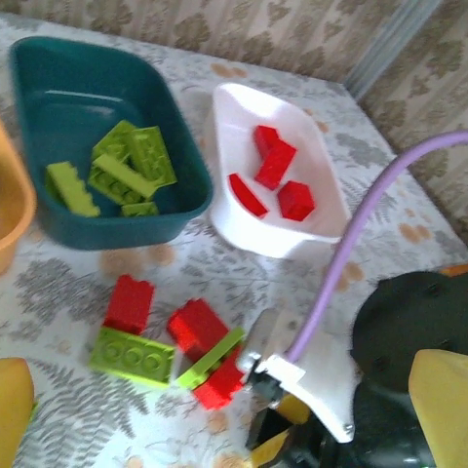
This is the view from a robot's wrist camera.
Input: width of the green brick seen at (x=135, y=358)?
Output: around 0.034 meters
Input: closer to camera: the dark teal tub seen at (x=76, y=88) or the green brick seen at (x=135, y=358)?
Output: the green brick
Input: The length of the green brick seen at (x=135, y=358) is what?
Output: around 0.062 meters
